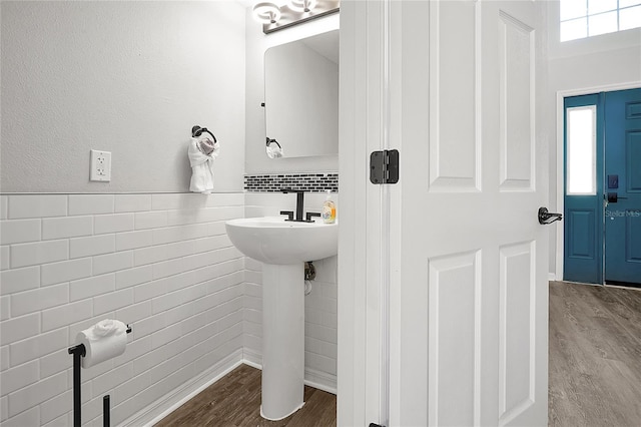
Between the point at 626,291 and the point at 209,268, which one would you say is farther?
the point at 626,291

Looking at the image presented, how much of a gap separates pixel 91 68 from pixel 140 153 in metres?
0.36

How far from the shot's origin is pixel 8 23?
44.8 inches

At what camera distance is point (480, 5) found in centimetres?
110

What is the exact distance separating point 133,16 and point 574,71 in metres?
4.37

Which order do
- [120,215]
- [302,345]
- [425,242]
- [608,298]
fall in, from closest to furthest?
[425,242] < [120,215] < [302,345] < [608,298]

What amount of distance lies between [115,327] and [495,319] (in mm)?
1238

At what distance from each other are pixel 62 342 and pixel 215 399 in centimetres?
79

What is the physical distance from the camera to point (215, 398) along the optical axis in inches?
70.7

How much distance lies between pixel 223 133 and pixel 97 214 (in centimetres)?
84

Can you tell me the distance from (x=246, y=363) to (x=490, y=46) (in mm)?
1994

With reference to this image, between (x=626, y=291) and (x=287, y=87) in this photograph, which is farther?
(x=626, y=291)

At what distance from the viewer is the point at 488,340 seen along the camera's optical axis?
1.14 metres

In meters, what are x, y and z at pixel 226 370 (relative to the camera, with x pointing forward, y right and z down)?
(2.05, -0.53, 0.89)

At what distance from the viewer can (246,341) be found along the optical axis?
217 centimetres

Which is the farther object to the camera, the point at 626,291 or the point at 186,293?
the point at 626,291

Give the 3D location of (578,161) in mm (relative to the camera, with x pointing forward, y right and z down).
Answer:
(3975, 2833, -567)

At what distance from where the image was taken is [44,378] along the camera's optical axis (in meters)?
1.24

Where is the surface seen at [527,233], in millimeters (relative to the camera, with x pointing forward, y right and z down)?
(1281, 732, 69)

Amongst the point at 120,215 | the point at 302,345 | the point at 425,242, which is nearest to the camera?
the point at 425,242

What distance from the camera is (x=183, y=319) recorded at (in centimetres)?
178

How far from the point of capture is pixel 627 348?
7.65ft

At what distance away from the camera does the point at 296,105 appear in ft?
6.57
